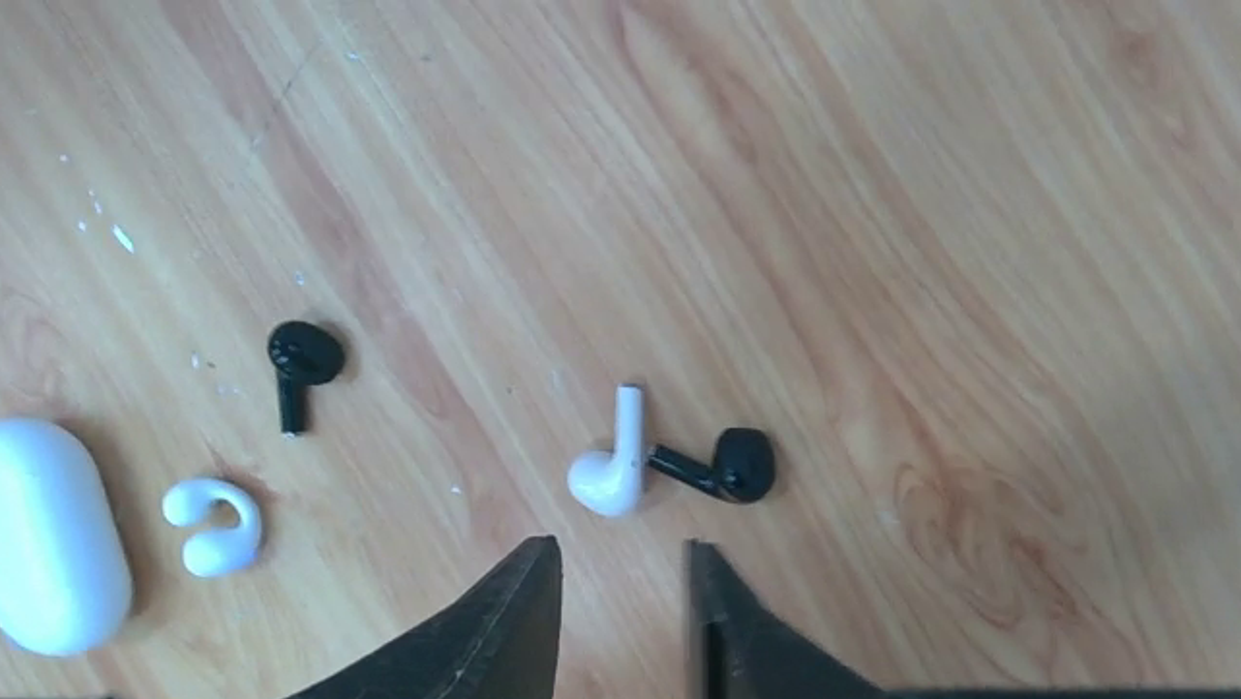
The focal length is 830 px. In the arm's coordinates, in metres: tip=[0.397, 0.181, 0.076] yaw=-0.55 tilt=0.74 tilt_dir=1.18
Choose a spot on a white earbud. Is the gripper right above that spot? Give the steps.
White earbud: pixel (217, 550)
Spot straight below the gripper: (666, 496)
Gap right in the image ~ -0.121 m
Gap up in the image ~ -0.017 m
Image right, in the arm's axes = (cos(yaw), sin(yaw)) = (cos(-0.55), sin(-0.55)) = (0.853, -0.523)
Image up, in the arm's axes = (-sin(yaw), cos(yaw)) = (0.523, 0.853)
Move = gap right * image right + gap up * image up = -0.121 * (0.853, -0.523) + (-0.017) * (0.523, 0.853) = (-0.112, 0.049) m
Goal = tip + move = (0.397, 0.181) + (-0.112, 0.049) = (0.285, 0.230) m
Distance to move = sqrt((-0.112)**2 + 0.049**2) = 0.122 m
Lined up (within 0.02 m)? 0.122 >= 0.02, so no
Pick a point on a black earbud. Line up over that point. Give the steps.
Black earbud: pixel (302, 349)
Spot straight below the gripper: (666, 496)
Gap right in the image ~ -0.093 m
Gap up in the image ~ 0.037 m
Image right, in the arm's axes = (cos(yaw), sin(yaw)) = (cos(-0.55), sin(-0.55)) = (0.853, -0.523)
Image up, in the arm's axes = (-sin(yaw), cos(yaw)) = (0.523, 0.853)
Move = gap right * image right + gap up * image up = -0.093 * (0.853, -0.523) + 0.037 * (0.523, 0.853) = (-0.060, 0.080) m
Goal = tip + move = (0.397, 0.181) + (-0.060, 0.080) = (0.337, 0.261) m
Distance to move = sqrt((-0.060)**2 + 0.080**2) = 0.100 m
Lined up before moving (within 0.02 m)? 0.100 >= 0.02, so no
